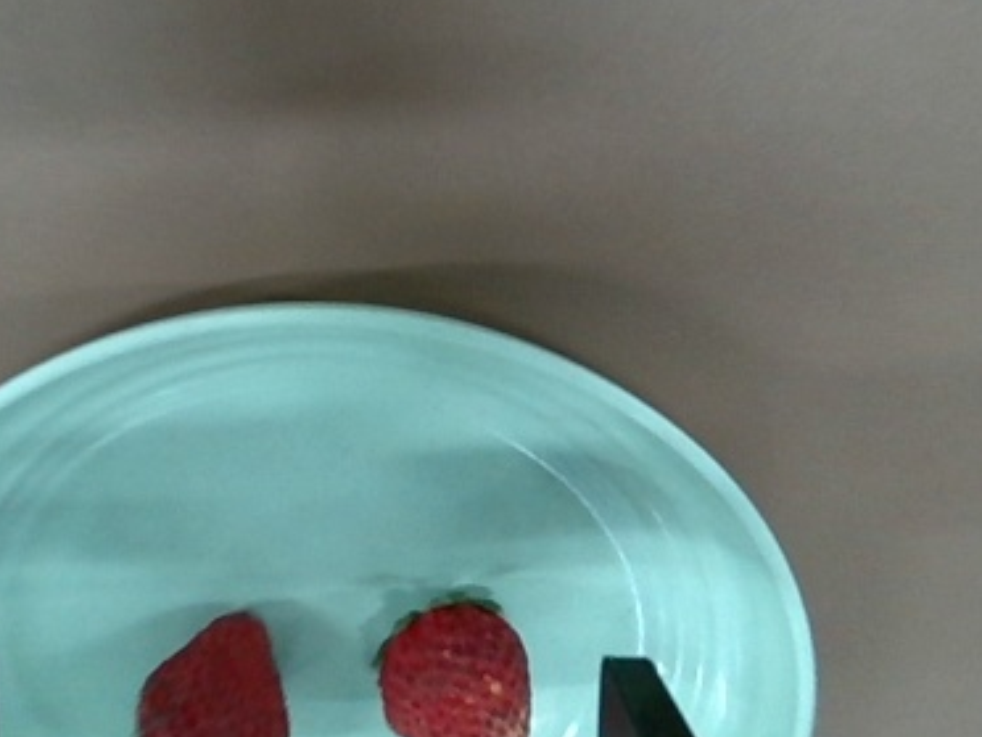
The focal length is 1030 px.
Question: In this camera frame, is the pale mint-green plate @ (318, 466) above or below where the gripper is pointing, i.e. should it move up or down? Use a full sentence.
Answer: As shown by the wrist cam, the gripper reaches the pale mint-green plate @ (318, 466) in aim by moving up.

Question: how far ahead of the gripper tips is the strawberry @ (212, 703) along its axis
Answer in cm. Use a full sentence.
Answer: The forward offset of the strawberry @ (212, 703) from the gripper's fingertips along the gripper's axis is 4 centimeters.

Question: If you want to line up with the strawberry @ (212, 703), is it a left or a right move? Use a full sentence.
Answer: The side of the gripper that the strawberry @ (212, 703) is on is the left.

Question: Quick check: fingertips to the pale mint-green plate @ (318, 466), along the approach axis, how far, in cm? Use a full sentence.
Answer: Along the tool axis, the pale mint-green plate @ (318, 466) sits beyond the tool tip by 4 centimeters.

